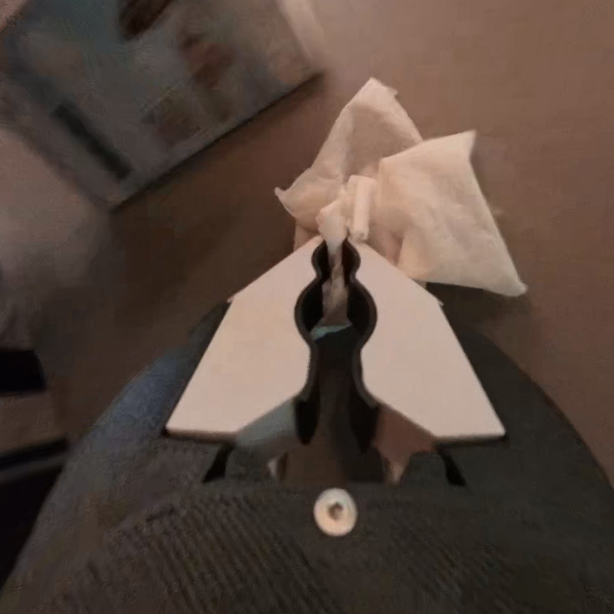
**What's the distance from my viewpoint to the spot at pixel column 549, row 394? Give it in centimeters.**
That's 11.5 cm.

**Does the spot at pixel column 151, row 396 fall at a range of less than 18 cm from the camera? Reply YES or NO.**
YES

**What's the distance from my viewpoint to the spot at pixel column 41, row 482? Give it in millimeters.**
That's 488 mm.

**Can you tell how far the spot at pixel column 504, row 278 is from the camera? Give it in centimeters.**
10.9 cm or so.

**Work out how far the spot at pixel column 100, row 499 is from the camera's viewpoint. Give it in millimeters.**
62 mm.

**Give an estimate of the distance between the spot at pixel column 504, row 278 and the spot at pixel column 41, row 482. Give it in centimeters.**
Approximately 57.9 cm.

